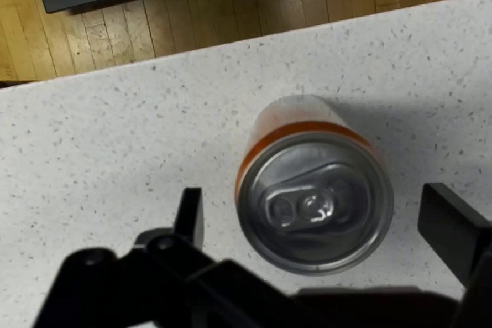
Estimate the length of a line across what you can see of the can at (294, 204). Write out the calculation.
Actual size ~ 5.5 cm
Endpoints: (253, 247), (361, 136)
Apparent size = sqrt((361 - 253)**2 + (247 - 136)**2) = 155 px
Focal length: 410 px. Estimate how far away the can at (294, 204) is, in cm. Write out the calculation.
Distance from the camera = focal length * actual size / apparent size = 410 * 5.5 / 155 = 14.5 cm
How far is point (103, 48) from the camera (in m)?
1.173
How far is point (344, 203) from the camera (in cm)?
13.8
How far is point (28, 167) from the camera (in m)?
0.259
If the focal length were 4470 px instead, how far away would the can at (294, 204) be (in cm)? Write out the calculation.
Distance from the camera = focal length * actual size / apparent size = 4470 * 5.5 / 155 = 158.6 cm
